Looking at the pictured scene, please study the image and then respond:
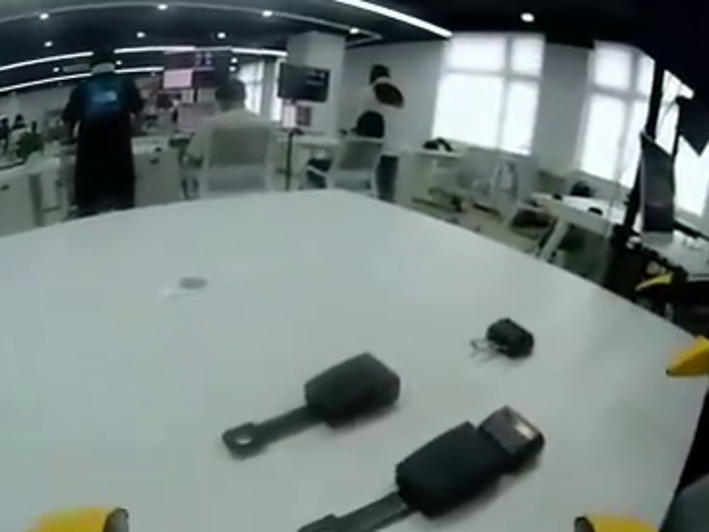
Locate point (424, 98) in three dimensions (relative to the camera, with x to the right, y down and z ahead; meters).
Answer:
(1.078, -2.621, 5.939)

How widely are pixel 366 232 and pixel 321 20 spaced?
236.55 inches

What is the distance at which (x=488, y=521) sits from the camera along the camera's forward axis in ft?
0.79

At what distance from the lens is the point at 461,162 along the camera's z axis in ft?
15.73

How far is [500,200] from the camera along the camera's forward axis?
167.02 inches

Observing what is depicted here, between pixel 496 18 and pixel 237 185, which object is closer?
pixel 237 185

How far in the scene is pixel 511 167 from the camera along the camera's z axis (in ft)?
14.79

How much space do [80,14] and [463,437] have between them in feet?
21.07

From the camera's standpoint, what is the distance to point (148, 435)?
0.929 ft

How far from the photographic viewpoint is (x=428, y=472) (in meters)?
0.25

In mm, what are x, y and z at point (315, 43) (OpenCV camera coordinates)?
(-607, -3741, 6133)

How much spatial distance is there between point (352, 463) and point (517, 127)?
5.54 meters

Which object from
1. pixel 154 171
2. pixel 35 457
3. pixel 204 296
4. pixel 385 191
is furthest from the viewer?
pixel 385 191

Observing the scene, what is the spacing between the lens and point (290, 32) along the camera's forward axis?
626.2cm

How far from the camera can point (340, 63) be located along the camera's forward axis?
21.391 feet

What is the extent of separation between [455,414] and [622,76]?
5.32 meters

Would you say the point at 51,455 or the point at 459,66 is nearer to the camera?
the point at 51,455

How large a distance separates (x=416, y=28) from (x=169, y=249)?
6317mm

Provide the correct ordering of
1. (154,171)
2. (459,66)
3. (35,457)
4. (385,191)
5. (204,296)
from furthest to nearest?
(459,66), (385,191), (154,171), (204,296), (35,457)

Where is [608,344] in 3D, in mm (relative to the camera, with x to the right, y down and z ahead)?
(378, 104, 517)

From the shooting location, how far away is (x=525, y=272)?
77.6cm

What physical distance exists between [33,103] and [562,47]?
7.64 m
